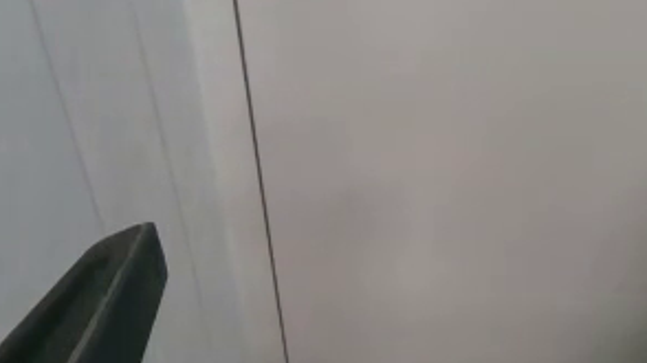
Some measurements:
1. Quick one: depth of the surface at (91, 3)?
About 34 cm.
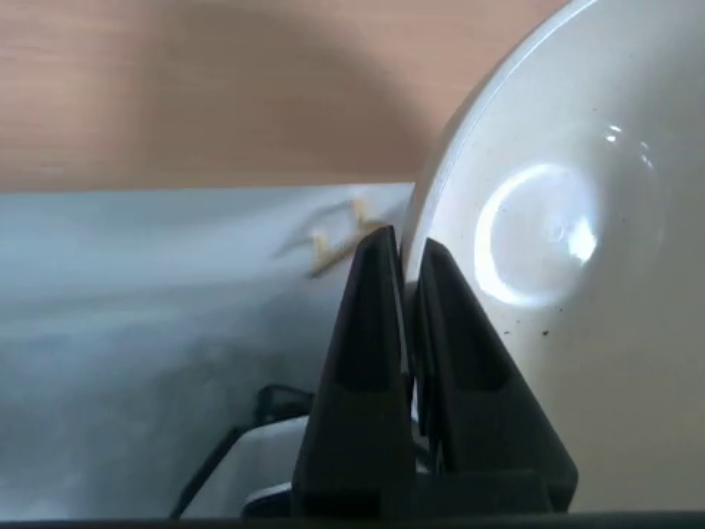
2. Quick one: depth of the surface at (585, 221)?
About 17 cm.
